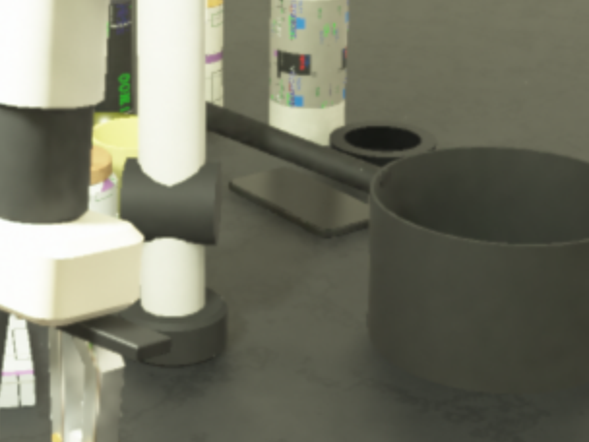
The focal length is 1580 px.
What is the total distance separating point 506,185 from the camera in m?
1.256

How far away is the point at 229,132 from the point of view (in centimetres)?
123.3

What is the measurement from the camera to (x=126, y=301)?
1.935 ft

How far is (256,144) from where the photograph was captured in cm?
122.6

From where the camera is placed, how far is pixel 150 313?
3.736 ft

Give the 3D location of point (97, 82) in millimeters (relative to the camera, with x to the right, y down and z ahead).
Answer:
(-72, -50, 576)

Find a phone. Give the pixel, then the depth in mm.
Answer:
[305, 202], 1418 mm

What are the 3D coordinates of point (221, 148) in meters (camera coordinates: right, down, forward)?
(-0.072, -0.072, 1.570)

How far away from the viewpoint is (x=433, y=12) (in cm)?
207.1

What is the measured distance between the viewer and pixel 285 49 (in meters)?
1.548

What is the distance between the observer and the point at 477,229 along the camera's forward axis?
1.270 metres
